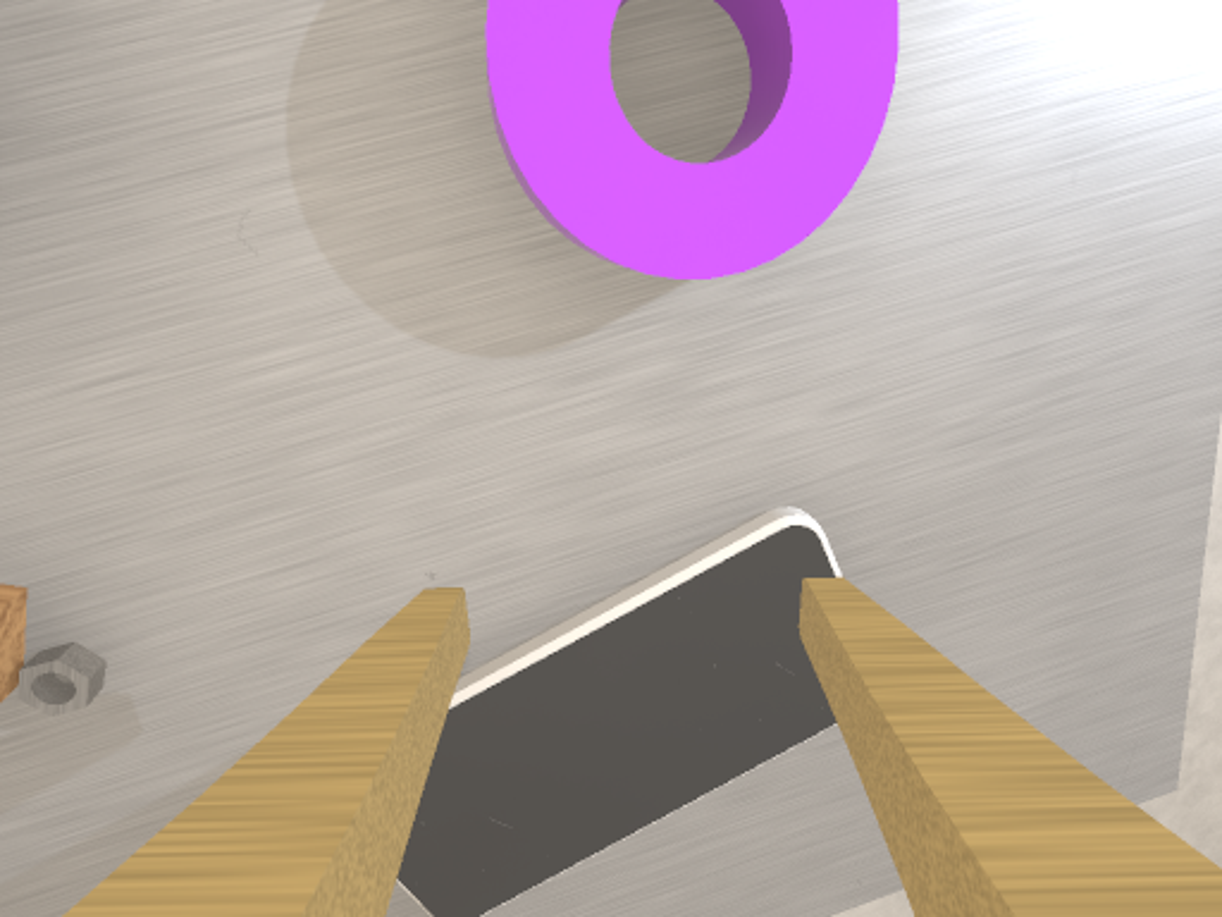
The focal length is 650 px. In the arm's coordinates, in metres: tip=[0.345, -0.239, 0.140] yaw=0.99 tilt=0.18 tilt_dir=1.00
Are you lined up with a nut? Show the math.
Nut: at (56, 688)
Going straight down, the gripper lands at: (595, 508)
Gap right in the picture ~ -0.123 m
Gap up in the picture ~ -0.028 m
Picture right, in the arm's axes = (cos(yaw), sin(yaw)) = (cos(0.99), sin(0.99)) = (0.549, 0.836)
Picture up, in the arm's axes = (-sin(yaw), cos(yaw)) = (-0.836, 0.549)
Move = gap right * picture right + gap up * picture up = -0.123 * (0.549, 0.836) + (-0.028) * (-0.836, 0.549) = (-0.044, -0.118) m
Goal = tip + move = (0.345, -0.239) + (-0.044, -0.118) = (0.301, -0.357) m
Length of the move = sqrt((-0.044)**2 + (-0.118)**2) = 0.126 m
Lined up (within 0.02 m)? 0.126 >= 0.02, so no
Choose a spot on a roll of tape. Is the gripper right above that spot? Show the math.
Roll of tape: at (664, 201)
Going straight down, the gripper lands at: (595, 508)
Gap right in the picture ~ 0.012 m
Gap up in the picture ~ 0.067 m
Picture right, in the arm's axes = (cos(yaw), sin(yaw)) = (cos(0.99), sin(0.99)) = (0.549, 0.836)
Picture up, in the arm's axes = (-sin(yaw), cos(yaw)) = (-0.836, 0.549)
Move = gap right * picture right + gap up * picture up = 0.012 * (0.549, 0.836) + 0.067 * (-0.836, 0.549) = (-0.049, 0.047) m
Goal = tip + move = (0.345, -0.239) + (-0.049, 0.047) = (0.296, -0.192) m
Length of the move = sqrt((-0.049)**2 + 0.047**2) = 0.068 m
Lined up (within 0.02 m)? 0.068 >= 0.02, so no
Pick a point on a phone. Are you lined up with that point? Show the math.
Phone: at (621, 717)
Going straight down, the gripper lands at: (595, 508)
Gap right in the picture ~ 0.002 m
Gap up in the picture ~ -0.055 m
Picture right, in the arm's axes = (cos(yaw), sin(yaw)) = (cos(0.99), sin(0.99)) = (0.549, 0.836)
Picture up, in the arm's axes = (-sin(yaw), cos(yaw)) = (-0.836, 0.549)
Move = gap right * picture right + gap up * picture up = 0.002 * (0.549, 0.836) + (-0.055) * (-0.836, 0.549) = (0.047, -0.029) m
Goal = tip + move = (0.345, -0.239) + (0.047, -0.029) = (0.392, -0.268) m
Length of the move = sqrt(0.047**2 + (-0.029)**2) = 0.055 m
Lined up (within 0.02 m)? 0.055 >= 0.02, so no
